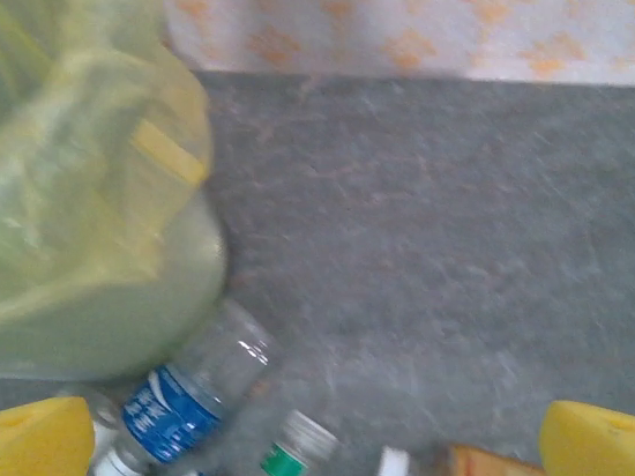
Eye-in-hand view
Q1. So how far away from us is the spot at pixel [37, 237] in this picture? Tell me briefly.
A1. The spot at pixel [37, 237] sits 6.1 inches from the camera.

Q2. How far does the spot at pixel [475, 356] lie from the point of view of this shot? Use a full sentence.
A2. The camera's distance to the spot at pixel [475, 356] comes out to 14.9 inches.

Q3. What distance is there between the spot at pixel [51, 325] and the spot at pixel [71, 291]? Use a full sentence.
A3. Measured in 3D, the distance from the spot at pixel [51, 325] to the spot at pixel [71, 291] is 2.5 inches.

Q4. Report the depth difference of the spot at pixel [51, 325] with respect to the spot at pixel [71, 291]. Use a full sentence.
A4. From the viewpoint, the spot at pixel [51, 325] is farther than the spot at pixel [71, 291] by approximately 1.8 inches.

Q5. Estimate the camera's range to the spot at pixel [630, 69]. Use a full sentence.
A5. In this image, the depth of the spot at pixel [630, 69] is roughly 18.2 inches.

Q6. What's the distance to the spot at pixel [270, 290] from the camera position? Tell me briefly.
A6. The spot at pixel [270, 290] sits 16.3 inches from the camera.

